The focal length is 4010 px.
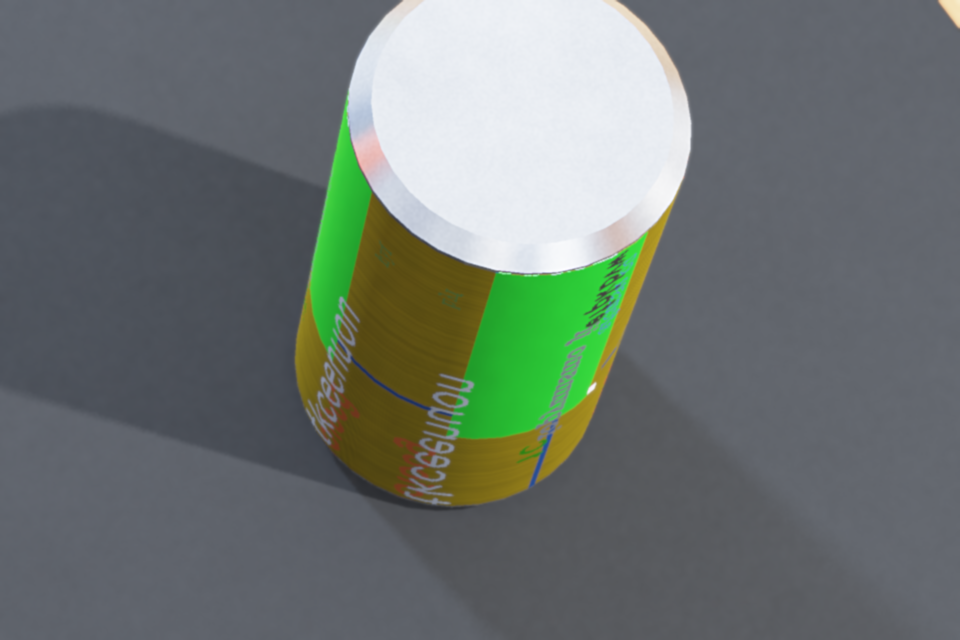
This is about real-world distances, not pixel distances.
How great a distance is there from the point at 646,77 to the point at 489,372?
0.068m

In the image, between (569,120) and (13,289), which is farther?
(13,289)

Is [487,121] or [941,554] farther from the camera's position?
[941,554]

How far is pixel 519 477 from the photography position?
0.846m

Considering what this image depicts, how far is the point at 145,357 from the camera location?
2.829 feet

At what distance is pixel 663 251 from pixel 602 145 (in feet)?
0.436

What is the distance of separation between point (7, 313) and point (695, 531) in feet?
0.509

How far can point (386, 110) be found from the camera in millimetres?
756

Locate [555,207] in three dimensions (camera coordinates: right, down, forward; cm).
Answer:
(1.4, -2.1, 75.2)

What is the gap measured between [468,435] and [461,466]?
1.6 cm

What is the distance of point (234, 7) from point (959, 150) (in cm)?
16.8

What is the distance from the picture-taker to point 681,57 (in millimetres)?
912

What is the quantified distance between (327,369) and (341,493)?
0.037 meters

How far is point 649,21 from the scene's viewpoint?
91.5 cm

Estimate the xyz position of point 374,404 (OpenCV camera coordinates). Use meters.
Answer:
(-0.022, 0.017, 0.819)

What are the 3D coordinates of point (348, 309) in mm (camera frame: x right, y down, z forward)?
(-26, -2, 799)

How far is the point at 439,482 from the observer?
0.840 metres

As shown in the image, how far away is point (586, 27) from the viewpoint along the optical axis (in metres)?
0.770

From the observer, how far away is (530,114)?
2.494 ft

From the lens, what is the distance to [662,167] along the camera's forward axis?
2.490 ft
